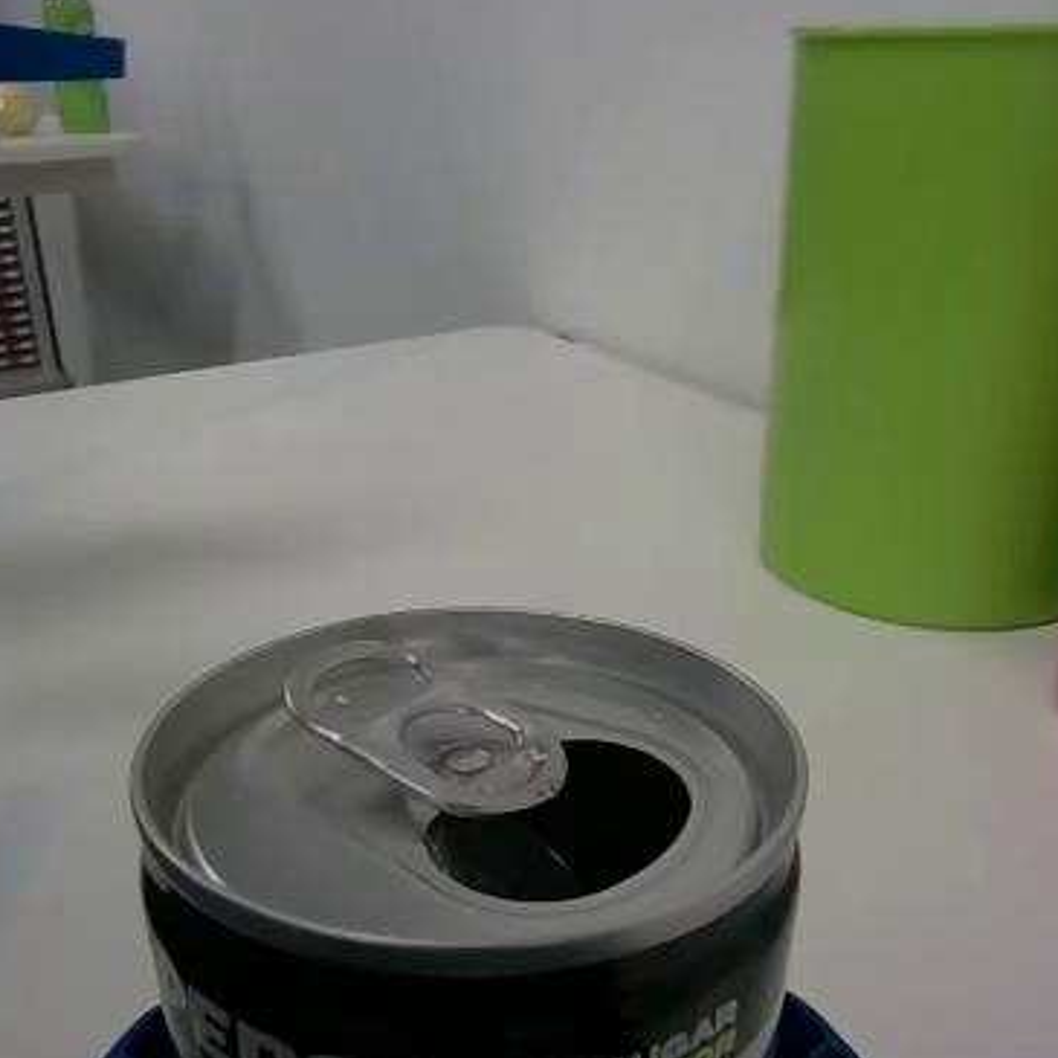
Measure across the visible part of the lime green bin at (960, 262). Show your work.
Actual size ≈ 21.5 cm
Opposite edges: (943, 623), (990, 31)
Apparent size = sqrt((990 - 943)^2 + (623 - 31)^2) = 594 px
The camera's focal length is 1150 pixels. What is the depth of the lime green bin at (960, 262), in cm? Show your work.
Distance from the camera = focal length * actual size / apparent size = 1150 * 21.5 / 594 = 41.6 cm
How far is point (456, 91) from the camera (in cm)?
98.0
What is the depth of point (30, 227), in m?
2.967
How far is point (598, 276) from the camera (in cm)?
86.5
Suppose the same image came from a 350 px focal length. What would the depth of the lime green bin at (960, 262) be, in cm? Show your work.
Distance from the camera = focal length * actual size / apparent size = 350 * 21.5 / 594 = 12.7 cm
